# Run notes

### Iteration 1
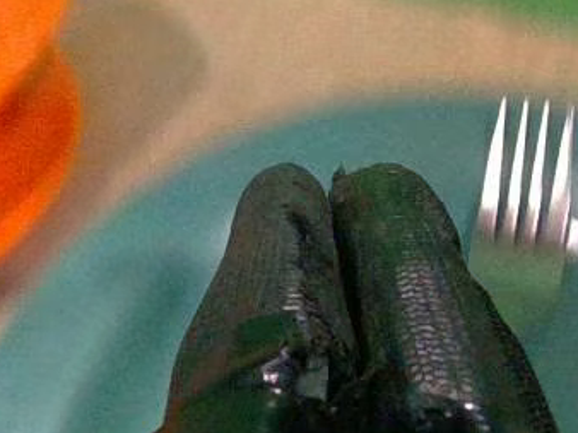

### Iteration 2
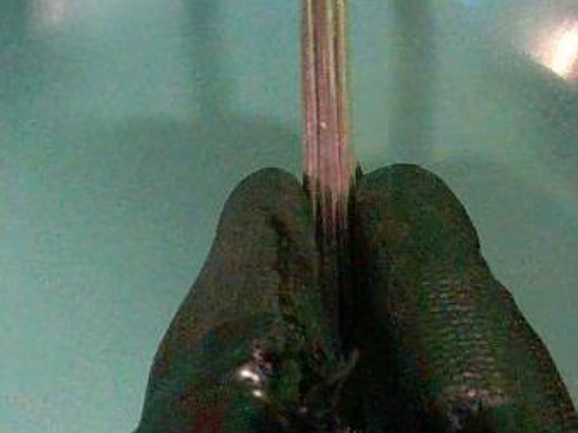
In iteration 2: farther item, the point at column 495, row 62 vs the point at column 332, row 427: the point at column 495, row 62
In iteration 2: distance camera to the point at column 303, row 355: 6.7 cm
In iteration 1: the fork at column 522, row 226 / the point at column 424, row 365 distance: 11.9 cm
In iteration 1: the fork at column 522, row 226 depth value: 17.2 cm
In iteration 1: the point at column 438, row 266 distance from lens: 7.2 cm
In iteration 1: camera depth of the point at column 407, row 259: 7.3 cm
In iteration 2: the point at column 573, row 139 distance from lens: 11.3 cm
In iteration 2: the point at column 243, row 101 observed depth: 11.6 cm
